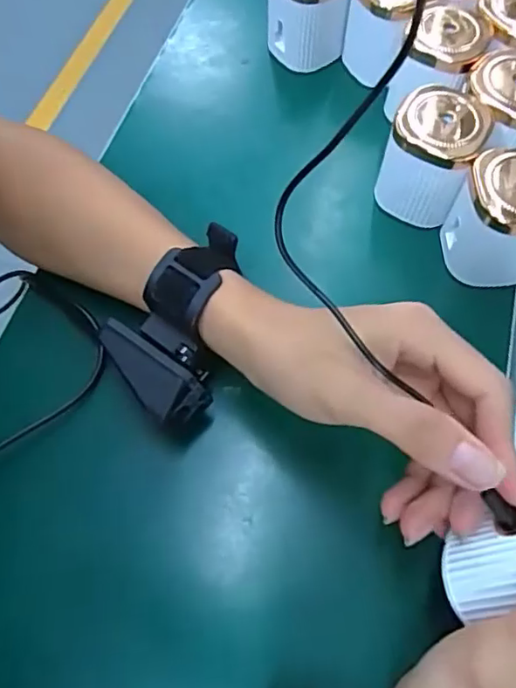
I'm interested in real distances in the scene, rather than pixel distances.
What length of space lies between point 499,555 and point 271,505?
0.14 m

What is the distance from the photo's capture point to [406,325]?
248 millimetres

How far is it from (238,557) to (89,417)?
0.12 meters

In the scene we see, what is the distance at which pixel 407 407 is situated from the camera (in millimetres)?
226

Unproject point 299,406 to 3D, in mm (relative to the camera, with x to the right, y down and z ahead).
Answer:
(18, 24, 253)

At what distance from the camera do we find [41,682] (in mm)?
323

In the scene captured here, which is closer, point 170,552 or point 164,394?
point 164,394

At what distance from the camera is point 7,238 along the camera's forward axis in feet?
1.17

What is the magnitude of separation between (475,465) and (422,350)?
5.0cm

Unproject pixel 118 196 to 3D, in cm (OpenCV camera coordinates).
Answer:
(-7.8, -8.6, 31.8)

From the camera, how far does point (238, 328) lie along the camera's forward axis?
27.4 cm

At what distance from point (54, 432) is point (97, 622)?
10.4cm

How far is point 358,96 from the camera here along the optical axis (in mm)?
447

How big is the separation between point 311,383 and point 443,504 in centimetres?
7.7

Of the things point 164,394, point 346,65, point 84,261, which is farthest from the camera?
point 346,65

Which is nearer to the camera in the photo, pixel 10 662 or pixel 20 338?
pixel 10 662

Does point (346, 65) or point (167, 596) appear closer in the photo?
point (167, 596)

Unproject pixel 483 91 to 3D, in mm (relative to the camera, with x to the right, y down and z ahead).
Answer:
(139, -159, 338)

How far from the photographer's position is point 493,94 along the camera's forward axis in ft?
1.11

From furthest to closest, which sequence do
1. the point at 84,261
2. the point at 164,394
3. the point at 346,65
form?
the point at 346,65 → the point at 84,261 → the point at 164,394

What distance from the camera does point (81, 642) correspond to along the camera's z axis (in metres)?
0.33

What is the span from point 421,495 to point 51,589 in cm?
21.0

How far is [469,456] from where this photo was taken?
220mm
